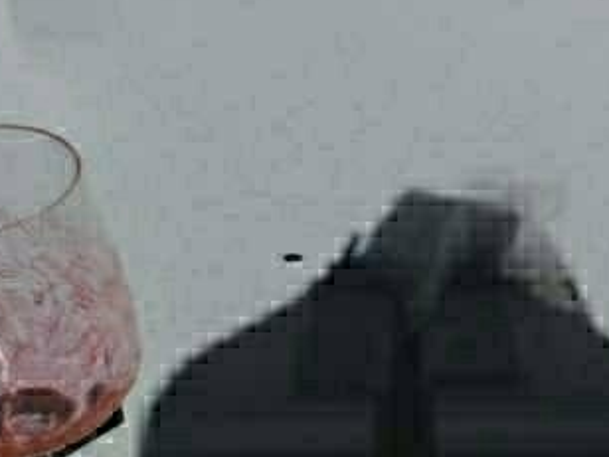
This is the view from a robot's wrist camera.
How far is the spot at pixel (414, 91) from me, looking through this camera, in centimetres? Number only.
83
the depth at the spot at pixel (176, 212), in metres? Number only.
0.74
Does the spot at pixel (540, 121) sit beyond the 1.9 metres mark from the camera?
no
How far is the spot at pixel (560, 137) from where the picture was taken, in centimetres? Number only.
78
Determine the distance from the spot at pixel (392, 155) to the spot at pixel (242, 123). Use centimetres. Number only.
10
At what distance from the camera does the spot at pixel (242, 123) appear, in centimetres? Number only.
81
